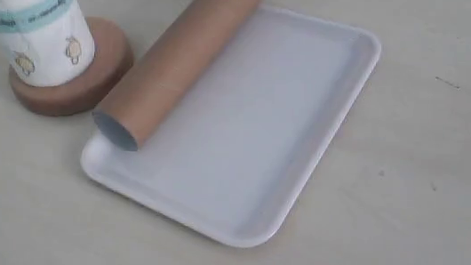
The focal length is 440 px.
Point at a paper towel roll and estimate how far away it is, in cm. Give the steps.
Position in the image: (43, 32)
Opposite edges: (3, 46), (80, 11)
Size in the image = √((80 − 3)² + (46 − 11)²) = 85 px
True size ≈ 7.8 cm
Distance = focal length × true size ÷ size in the image = 440 × 7.8 ÷ 85 = 40.4 cm
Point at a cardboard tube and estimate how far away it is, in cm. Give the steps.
Position in the image: (151, 90)
Opposite edges: (157, 42), (198, 77)
Size in the image = √((198 − 157)² + (77 − 42)²) = 54 px
True size ≈ 5.0 cm
Distance = focal length × true size ÷ size in the image = 440 × 5.0 ÷ 54 = 40.7 cm
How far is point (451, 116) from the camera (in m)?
0.383
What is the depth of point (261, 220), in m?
0.347
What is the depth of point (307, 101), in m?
0.410
